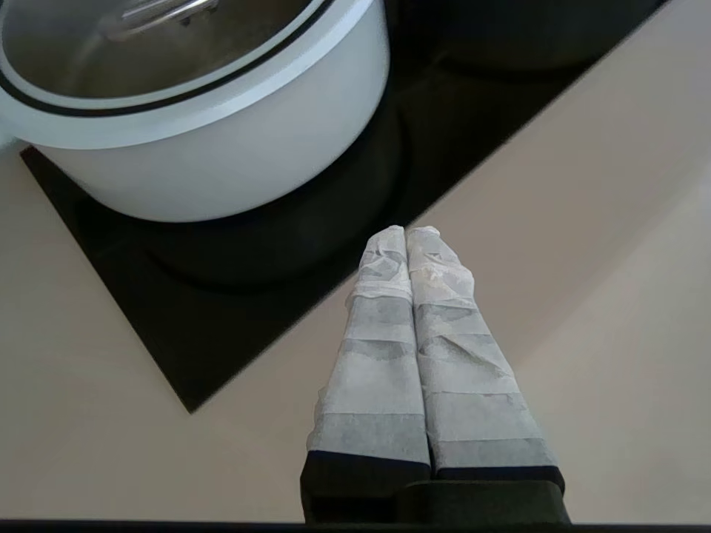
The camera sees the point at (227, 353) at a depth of 364 millimeters.
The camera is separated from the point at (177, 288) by 398 millimeters.
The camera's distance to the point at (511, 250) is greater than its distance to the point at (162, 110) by 64 millimeters.
